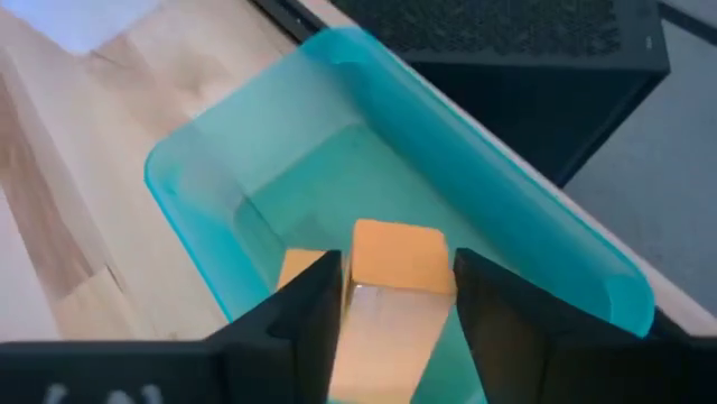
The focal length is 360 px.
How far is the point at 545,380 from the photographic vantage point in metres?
0.06

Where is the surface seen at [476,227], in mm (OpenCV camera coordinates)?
(61, 12, 195)

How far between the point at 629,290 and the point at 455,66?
1.759 feet

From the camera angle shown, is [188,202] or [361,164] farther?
[361,164]

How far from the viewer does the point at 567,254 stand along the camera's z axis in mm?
142

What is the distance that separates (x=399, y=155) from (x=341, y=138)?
3.9 centimetres

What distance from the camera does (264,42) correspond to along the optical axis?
27.6 centimetres

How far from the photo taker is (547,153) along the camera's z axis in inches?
30.17

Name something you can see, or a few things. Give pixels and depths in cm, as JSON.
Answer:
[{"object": "orange block", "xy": [394, 260], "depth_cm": 10.6}]

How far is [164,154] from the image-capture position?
0.17 m

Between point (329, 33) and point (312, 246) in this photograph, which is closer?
point (329, 33)

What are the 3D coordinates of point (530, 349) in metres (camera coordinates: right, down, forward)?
(0.031, 0.026, 0.066)

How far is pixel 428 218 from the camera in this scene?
203mm

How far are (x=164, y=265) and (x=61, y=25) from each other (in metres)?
0.21

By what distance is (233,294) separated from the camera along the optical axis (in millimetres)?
154

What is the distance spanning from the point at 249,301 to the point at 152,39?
0.25 metres

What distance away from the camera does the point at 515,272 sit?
7.28 inches

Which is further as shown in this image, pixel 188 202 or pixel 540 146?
pixel 540 146
